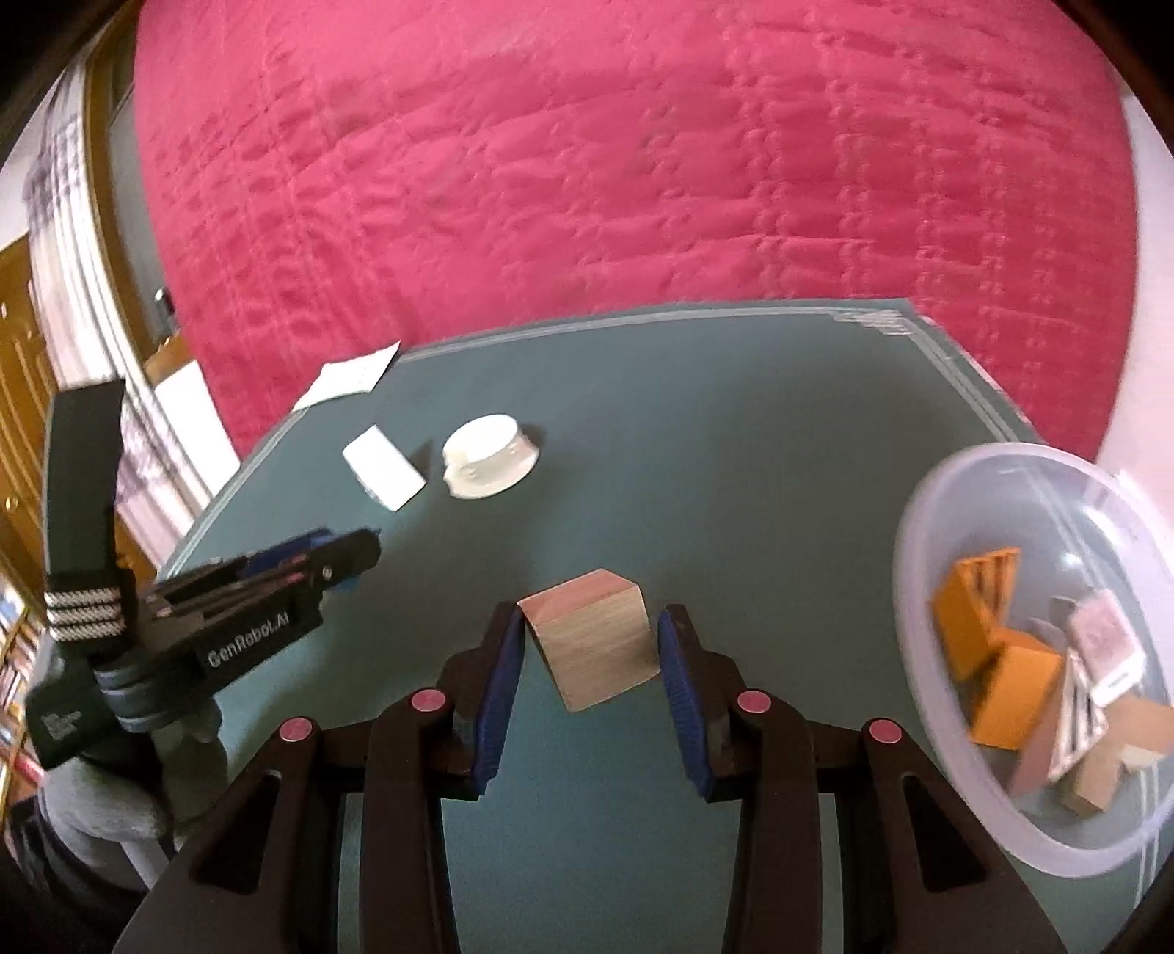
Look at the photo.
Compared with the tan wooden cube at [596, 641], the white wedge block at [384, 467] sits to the left in the photo.
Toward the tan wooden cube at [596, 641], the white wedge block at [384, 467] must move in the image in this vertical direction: down.
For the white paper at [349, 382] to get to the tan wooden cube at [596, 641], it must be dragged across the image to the right.
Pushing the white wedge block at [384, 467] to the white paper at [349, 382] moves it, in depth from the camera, farther
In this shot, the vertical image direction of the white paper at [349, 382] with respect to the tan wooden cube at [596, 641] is up.
